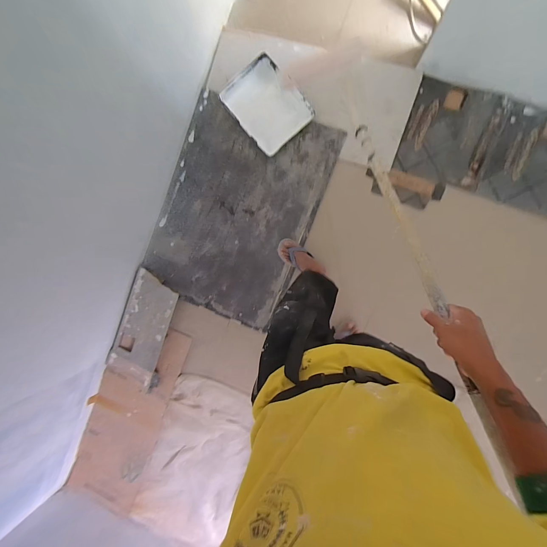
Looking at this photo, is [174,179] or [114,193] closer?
[114,193]

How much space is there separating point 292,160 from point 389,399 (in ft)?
3.916

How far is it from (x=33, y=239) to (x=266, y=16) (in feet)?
4.732

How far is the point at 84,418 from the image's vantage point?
1593 mm

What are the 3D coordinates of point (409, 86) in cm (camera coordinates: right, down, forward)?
(60.5, -83.2, 125.5)

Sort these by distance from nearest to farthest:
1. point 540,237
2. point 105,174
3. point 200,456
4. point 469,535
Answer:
point 469,535
point 105,174
point 540,237
point 200,456

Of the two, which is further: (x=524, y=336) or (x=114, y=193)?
(x=524, y=336)

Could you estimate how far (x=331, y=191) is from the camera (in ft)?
4.211

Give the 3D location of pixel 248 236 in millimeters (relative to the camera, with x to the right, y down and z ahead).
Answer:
(-122, -178, 1364)

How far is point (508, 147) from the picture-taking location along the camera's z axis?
1.190 m

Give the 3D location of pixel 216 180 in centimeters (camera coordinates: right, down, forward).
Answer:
(-27.4, -45.0, 136.2)

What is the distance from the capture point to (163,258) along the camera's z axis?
1415mm

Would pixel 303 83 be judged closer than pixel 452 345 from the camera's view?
No

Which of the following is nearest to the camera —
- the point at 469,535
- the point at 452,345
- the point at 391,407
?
the point at 469,535

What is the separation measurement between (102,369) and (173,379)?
41.0 centimetres

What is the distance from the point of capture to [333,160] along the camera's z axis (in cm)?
129.6

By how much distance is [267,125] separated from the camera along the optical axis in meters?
1.286

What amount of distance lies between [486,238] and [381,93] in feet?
2.623

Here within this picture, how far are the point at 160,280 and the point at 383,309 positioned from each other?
3.470ft

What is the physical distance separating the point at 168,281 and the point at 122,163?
552 mm

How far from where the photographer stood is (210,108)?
1346 millimetres

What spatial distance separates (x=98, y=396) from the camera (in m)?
1.579

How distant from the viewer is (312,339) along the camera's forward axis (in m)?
0.542
